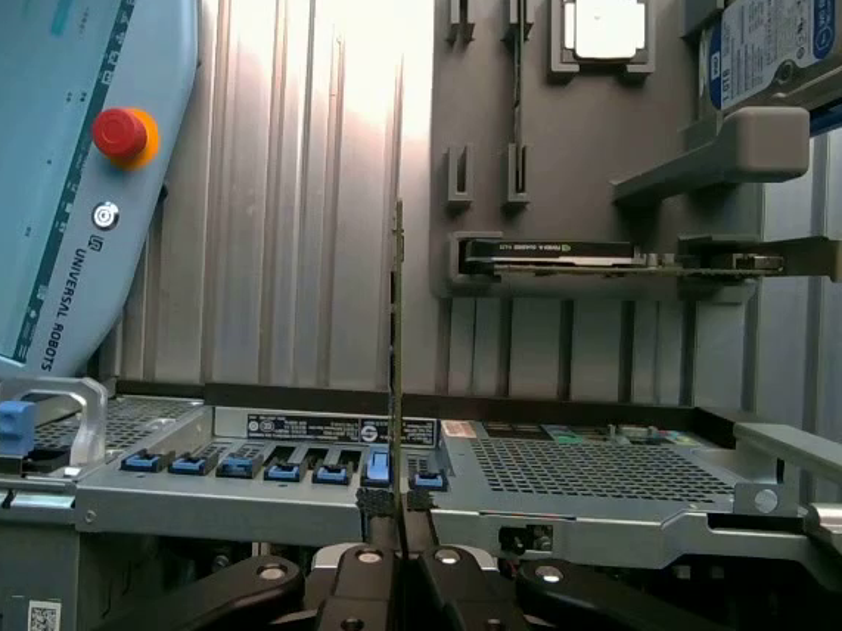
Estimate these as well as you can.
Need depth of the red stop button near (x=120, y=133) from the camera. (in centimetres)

33.6

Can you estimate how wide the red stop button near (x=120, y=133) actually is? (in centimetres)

3.0

